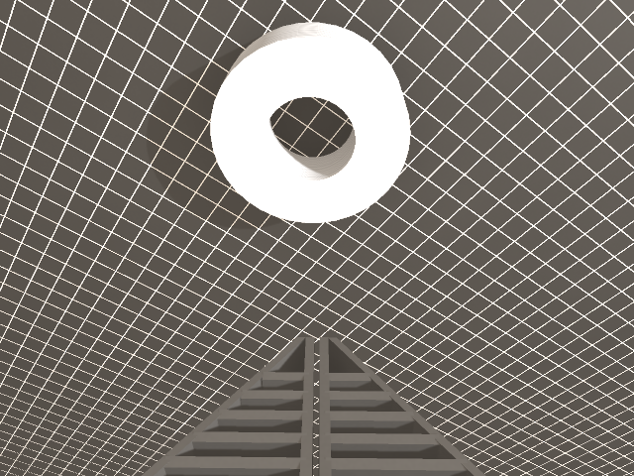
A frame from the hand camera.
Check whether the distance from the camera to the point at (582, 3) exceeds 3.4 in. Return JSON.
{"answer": true}
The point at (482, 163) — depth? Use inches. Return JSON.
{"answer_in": 7.7}
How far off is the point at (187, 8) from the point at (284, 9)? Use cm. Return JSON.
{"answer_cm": 3.3}
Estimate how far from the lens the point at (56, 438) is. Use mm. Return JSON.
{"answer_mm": 327}
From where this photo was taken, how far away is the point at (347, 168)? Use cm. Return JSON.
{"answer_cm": 17.8}
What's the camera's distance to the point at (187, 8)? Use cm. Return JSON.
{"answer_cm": 16.5}
